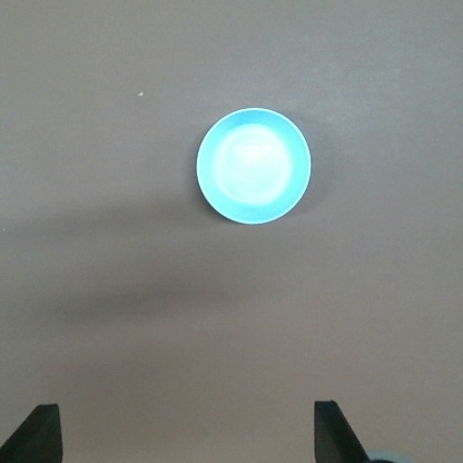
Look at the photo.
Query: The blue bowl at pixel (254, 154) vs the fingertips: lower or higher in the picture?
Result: Higher.
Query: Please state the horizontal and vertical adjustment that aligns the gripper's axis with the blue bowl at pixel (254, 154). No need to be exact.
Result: Right by 6 cm; up by 13 cm.
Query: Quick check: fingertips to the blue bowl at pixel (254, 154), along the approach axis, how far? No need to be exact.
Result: 34 cm.
